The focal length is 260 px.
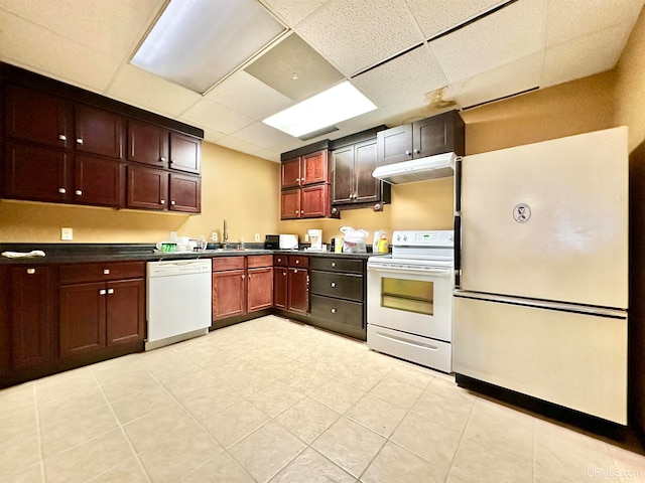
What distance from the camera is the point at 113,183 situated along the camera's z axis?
105 inches

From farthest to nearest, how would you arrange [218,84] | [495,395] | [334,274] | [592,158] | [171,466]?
[334,274], [218,84], [495,395], [592,158], [171,466]

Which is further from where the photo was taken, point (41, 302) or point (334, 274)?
point (334, 274)

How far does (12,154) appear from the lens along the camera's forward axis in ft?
7.14

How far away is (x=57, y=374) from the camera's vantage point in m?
2.16

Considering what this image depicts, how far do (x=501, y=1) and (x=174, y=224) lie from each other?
3736 millimetres

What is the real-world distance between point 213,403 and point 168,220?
2.43 meters

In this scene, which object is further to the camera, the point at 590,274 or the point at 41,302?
the point at 41,302

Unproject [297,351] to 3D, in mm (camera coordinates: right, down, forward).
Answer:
(-250, 1119, 2631)

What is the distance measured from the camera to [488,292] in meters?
1.91

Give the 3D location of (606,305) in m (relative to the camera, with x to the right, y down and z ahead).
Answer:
(1.64, 0.37, 1.50)

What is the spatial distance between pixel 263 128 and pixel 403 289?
2.55 m

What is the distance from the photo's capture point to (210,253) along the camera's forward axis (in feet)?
10.3

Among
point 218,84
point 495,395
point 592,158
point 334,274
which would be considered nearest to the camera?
point 592,158

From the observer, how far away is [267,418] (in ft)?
5.41

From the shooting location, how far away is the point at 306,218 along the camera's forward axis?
3865 millimetres

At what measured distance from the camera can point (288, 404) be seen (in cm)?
180

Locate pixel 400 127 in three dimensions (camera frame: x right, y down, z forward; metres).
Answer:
(0.86, -1.25, 2.84)

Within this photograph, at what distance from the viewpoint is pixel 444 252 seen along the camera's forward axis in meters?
2.68

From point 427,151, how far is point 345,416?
8.04 feet

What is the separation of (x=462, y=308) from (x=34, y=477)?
2.63 metres

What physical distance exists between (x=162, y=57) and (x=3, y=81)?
134cm
